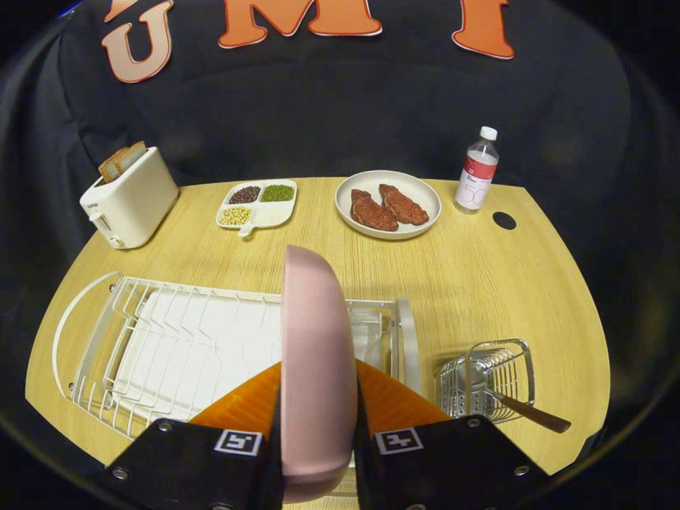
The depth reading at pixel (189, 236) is 461 millimeters.
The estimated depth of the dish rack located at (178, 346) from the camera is 297 millimeters.
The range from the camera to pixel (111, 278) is 382 millimeters.
